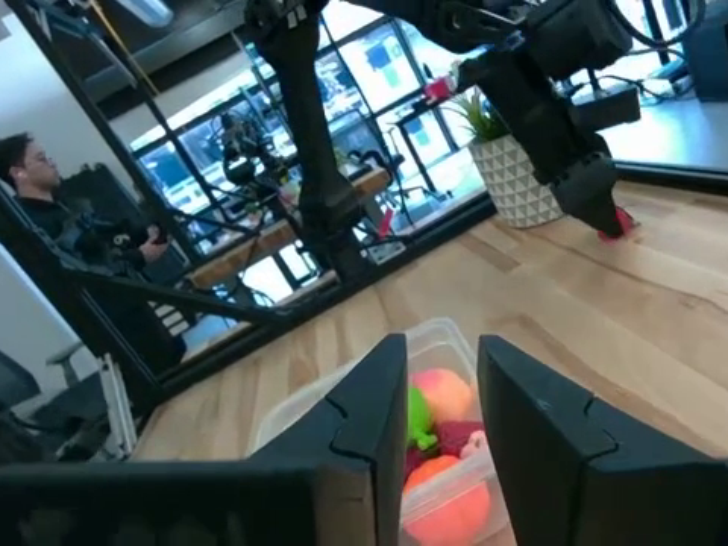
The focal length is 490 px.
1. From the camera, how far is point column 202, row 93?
Looks like 358.5 centimetres.
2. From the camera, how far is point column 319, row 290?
Looks like 81.1 centimetres.
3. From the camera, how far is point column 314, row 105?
Looks like 63.3 centimetres.
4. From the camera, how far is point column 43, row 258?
Looks like 66.8 centimetres.
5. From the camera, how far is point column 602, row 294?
Looks like 41.7 centimetres.
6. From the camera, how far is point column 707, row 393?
Looks like 27.6 centimetres.
